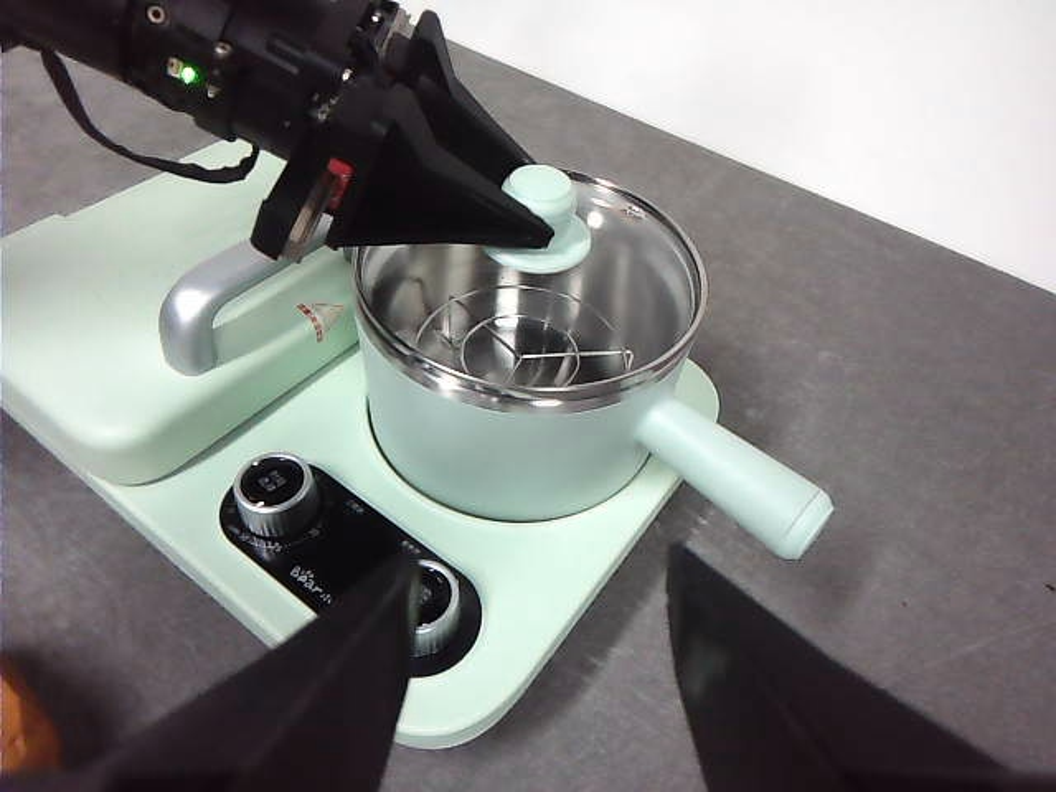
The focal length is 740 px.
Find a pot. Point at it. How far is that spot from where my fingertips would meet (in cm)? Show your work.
Where the fingertips would meet: pixel (547, 571), depth ≈ 12.3 cm
Pot: pixel (522, 400), depth ≈ 28.4 cm
Ahead = object depth - fingertip depth = 28.4 - 12.3 = 16.1 cm
Right of the fingertips ≈ -0.8 cm
Down from the fingertips ≈ -2.7 cm
Total distance = sqrt(ahead^2 + right^2 + down^2) = sqrt(16.1^2 + (-0.8)^2 + (-2.7)^2) = 16.3 cm
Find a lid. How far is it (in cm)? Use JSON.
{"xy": [492, 334], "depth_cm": 37.3}
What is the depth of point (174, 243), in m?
0.402
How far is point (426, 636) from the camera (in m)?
0.290
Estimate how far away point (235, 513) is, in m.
0.328
